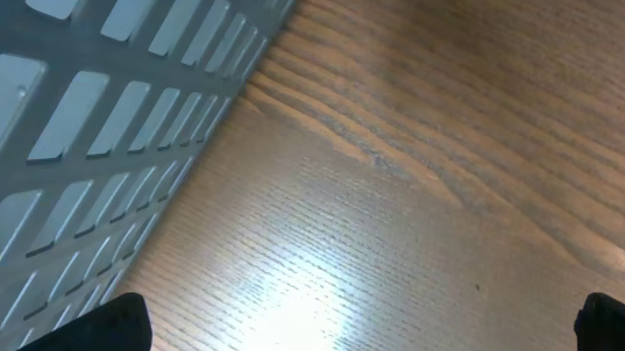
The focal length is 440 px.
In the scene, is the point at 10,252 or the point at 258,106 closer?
the point at 10,252

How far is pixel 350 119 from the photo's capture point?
0.273 metres

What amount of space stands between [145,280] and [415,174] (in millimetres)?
191

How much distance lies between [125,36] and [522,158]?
21.9 cm

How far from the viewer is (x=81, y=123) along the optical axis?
0.142 metres

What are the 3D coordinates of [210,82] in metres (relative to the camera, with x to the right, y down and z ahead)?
(-0.050, -0.047, 0.225)

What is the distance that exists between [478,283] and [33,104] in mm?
240

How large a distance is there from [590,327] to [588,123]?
0.206 meters

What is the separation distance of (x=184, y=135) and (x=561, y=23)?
0.739 ft

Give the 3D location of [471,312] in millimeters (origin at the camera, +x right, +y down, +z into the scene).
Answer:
(98, 84, 265)

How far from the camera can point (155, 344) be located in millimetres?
307

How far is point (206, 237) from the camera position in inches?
11.65

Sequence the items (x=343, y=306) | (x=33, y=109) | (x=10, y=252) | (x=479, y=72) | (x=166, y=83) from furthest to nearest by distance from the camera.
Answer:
(x=343, y=306), (x=479, y=72), (x=166, y=83), (x=10, y=252), (x=33, y=109)

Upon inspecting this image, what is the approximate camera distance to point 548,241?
254 millimetres

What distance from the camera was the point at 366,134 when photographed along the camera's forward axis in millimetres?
272

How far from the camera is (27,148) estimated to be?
127 mm

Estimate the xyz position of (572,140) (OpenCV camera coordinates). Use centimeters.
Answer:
(15.5, -2.1, 24.8)

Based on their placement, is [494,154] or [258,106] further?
[258,106]

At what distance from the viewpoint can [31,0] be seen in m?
0.097

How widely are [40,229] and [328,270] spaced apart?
0.164 m

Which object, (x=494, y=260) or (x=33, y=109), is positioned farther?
(x=494, y=260)

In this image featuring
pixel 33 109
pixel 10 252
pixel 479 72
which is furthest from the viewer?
pixel 479 72

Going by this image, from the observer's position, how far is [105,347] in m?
0.088
